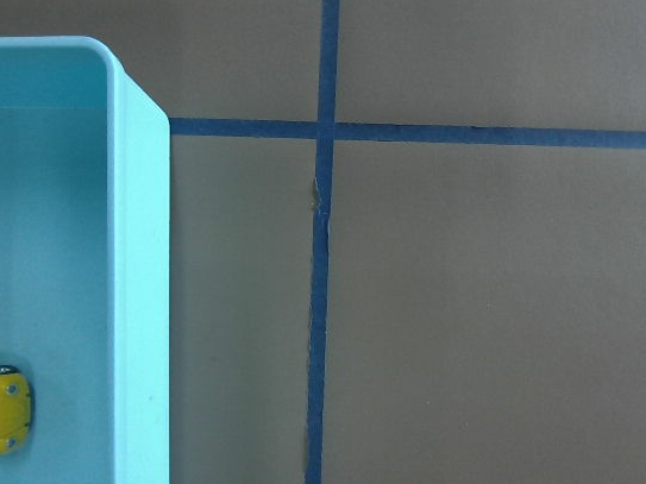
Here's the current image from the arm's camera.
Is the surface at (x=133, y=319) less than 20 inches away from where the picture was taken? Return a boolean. True
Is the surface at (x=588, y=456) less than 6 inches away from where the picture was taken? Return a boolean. False
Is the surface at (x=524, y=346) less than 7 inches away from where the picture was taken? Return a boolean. False
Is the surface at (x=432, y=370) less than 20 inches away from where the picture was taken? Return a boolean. True
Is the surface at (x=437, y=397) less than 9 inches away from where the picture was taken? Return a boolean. False
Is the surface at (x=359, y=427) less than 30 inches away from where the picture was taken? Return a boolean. True
